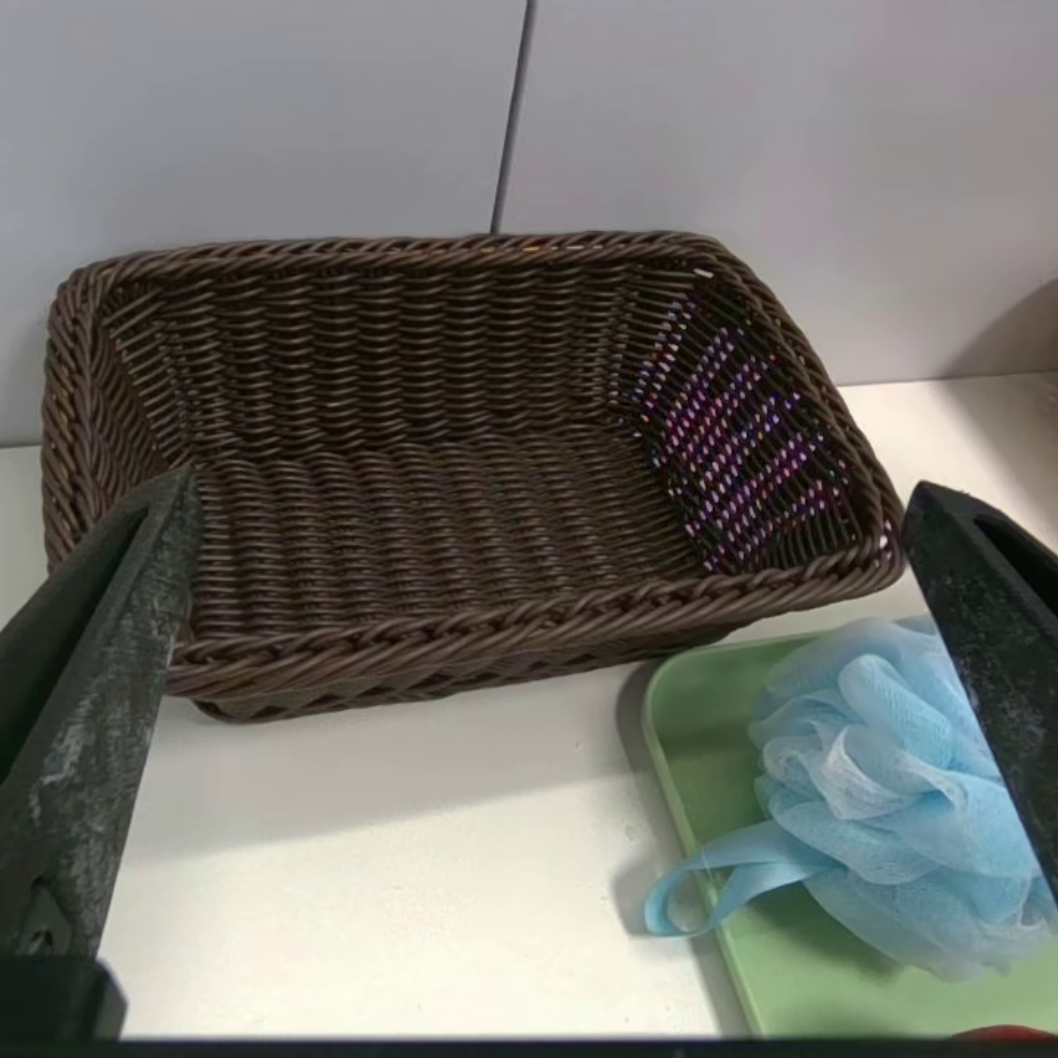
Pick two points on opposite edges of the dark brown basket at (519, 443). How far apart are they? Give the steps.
Real span ≈ 29.7 cm
Opposite edges: (44, 506), (842, 404)
Apparent span = √((842 − 44)² + (506 − 404)²) = 804 px
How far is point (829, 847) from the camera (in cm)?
29.9
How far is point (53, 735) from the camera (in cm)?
7.7
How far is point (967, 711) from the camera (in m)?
0.285
